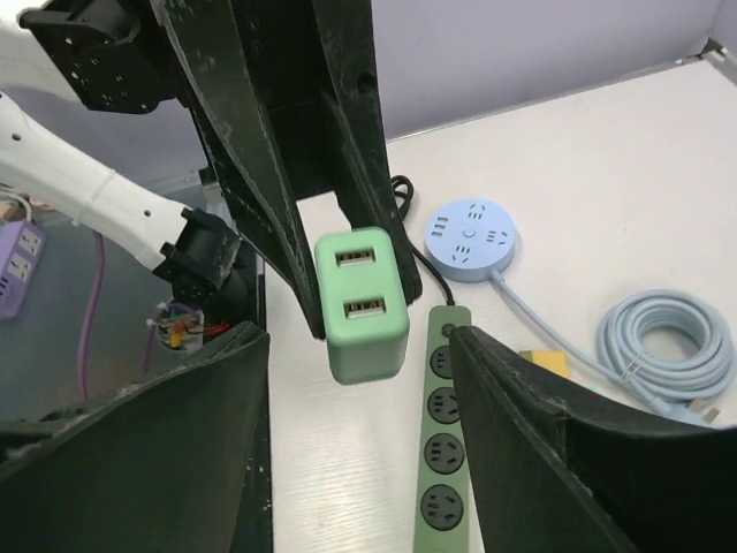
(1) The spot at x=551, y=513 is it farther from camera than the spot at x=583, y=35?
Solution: no
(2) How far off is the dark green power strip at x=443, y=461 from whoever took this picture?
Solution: 408 mm
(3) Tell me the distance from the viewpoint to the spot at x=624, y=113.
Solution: 641 mm
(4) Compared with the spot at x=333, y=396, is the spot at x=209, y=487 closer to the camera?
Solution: yes
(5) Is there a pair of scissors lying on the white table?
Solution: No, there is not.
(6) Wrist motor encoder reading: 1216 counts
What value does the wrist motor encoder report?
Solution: The wrist motor encoder reports 1216 counts.
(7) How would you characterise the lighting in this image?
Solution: The scene is evenly and adequately lit, so the main objects are clearly visible.
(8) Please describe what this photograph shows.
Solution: A dark gripper is positioned above a white table on which several electrical items and a coiled cable rest, while another robotic arm holds a small light green block with two USB ports.
